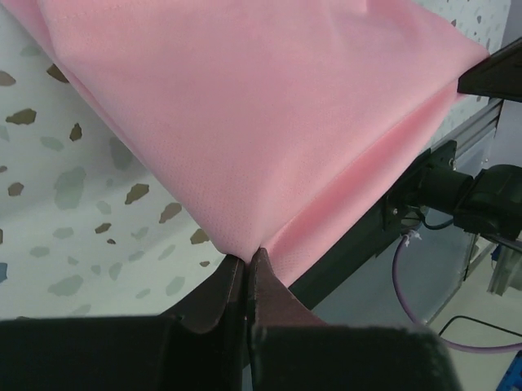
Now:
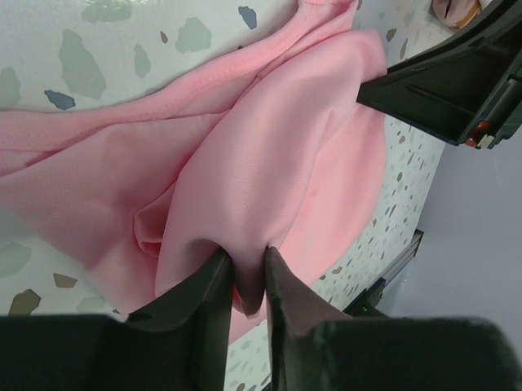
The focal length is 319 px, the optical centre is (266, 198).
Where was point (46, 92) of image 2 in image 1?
out of view
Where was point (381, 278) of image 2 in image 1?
[451, 141]
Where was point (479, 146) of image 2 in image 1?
out of view
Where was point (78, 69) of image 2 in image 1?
out of view
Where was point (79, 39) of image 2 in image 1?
out of view
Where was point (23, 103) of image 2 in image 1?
out of view
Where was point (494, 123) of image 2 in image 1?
out of view
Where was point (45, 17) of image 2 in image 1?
out of view
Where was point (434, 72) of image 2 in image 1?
out of view
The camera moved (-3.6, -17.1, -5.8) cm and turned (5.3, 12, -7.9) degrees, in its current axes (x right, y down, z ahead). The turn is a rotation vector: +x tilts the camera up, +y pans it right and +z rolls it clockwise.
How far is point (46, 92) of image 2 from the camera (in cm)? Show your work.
Match in image 1: out of view, so can't triangulate
Estimated depth ≈ 12.4 cm
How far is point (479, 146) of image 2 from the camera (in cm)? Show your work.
Match in image 1: out of view, so can't triangulate
Estimated depth ≈ 21.7 cm
